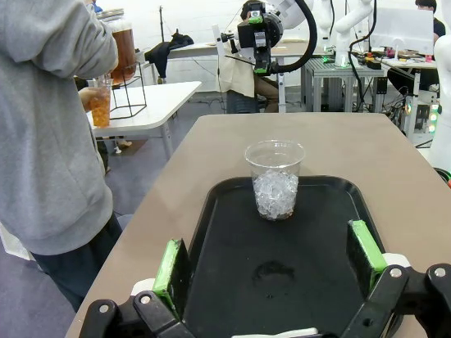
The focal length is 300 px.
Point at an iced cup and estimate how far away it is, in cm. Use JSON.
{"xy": [277, 184], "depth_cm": 41.6}
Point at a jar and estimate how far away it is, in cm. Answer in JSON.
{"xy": [122, 71], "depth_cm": 91.1}
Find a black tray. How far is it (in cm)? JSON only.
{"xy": [270, 277], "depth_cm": 35.6}
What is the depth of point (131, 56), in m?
0.927
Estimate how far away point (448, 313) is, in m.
0.073
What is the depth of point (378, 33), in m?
2.218
